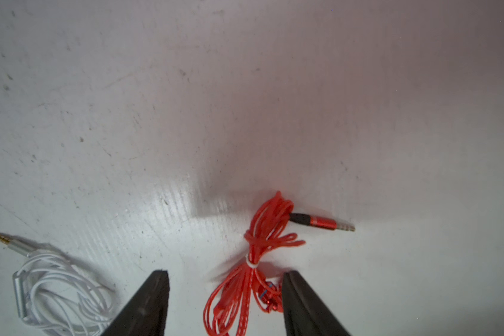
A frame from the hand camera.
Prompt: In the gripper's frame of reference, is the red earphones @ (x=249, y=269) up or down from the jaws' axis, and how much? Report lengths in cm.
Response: 2.0 down

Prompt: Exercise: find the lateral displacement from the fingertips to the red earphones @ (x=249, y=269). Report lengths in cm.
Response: 1.2 right

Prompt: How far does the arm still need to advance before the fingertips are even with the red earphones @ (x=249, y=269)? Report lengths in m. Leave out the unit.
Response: 0.023

